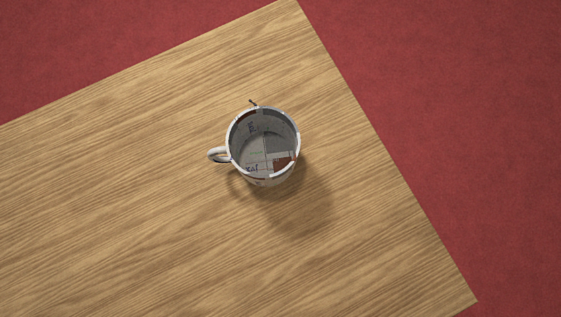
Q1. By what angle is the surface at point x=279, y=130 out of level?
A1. ~88°

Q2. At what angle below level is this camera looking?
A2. ~78°

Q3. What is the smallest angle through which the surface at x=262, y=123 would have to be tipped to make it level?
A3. ~89°

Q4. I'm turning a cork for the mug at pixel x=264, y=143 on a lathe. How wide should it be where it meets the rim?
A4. ~8.6 centimeters

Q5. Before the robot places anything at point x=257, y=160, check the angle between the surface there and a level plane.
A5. ~0°

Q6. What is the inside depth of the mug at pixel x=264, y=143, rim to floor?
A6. ~9.3 centimeters

